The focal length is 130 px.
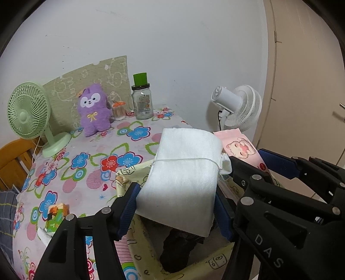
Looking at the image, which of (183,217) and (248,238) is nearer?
(248,238)

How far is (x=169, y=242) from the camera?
0.499 feet

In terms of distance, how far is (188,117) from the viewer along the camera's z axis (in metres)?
0.785

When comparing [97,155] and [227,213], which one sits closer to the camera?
[227,213]

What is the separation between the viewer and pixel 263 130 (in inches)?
40.15

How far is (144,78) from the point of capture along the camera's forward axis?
0.438m

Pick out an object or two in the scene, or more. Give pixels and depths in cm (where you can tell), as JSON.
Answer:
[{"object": "flowered table", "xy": [86, 155], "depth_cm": 36.4}, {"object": "small toy block", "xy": [55, 215]}, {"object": "purple plush toy", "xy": [94, 110], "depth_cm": 43.4}, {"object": "green desk fan", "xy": [28, 114]}, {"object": "yellow patterned fabric bin", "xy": [142, 243], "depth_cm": 11.2}]

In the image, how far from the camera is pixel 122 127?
0.485 m

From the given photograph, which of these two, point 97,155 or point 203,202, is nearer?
point 203,202

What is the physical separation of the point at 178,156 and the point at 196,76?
68.9cm

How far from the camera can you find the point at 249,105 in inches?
22.42

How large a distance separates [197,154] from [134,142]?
0.324 m

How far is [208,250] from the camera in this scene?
0.155 m

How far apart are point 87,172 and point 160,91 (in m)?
0.515

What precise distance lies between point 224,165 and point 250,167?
24mm

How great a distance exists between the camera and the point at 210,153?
0.108 meters

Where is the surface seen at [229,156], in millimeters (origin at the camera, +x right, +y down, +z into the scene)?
(52, 6, 116)

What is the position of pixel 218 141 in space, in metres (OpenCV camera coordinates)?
(0.041, -0.008, 0.119)
